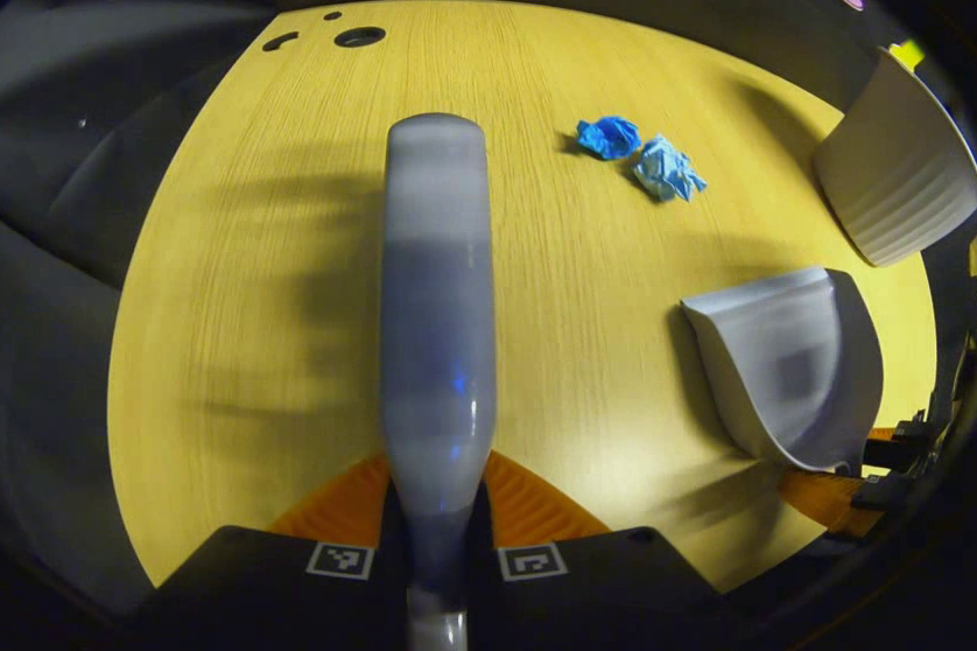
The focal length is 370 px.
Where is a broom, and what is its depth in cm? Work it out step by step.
Pixel: (437, 301)
Edges: (380, 405), (496, 405)
Size in the image = 496 − 380 = 116 px
Real size ≈ 3.4 cm
Distance = focal length × real size / size in the image = 370 × 3.4 / 116 = 10.8 cm
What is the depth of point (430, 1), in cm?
34.5
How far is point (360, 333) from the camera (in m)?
0.196
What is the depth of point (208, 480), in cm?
15.9
